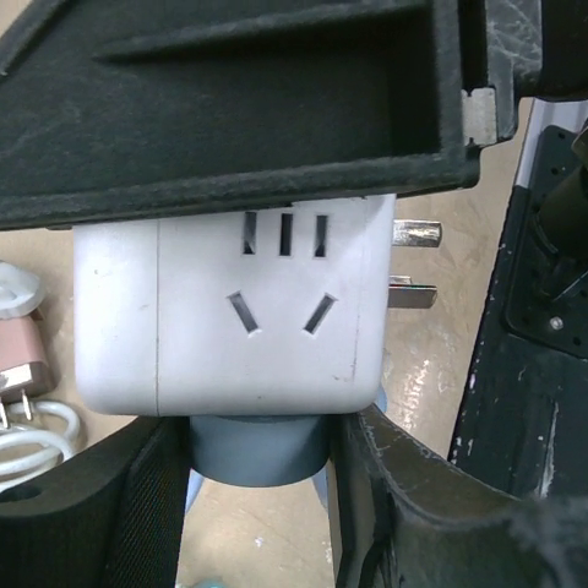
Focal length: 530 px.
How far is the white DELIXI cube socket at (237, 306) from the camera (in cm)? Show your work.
Physical size ≈ 5.5 cm
Edges: (75, 311), (386, 303)
Size in the image = √((386 - 75)² + (311 - 303)²) = 311 px
Depth = focal length × physical size / size in the image = 530 × 5.5 / 311 = 9.4 cm
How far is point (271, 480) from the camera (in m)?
0.117
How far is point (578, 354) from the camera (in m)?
0.375
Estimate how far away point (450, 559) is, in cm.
4.9
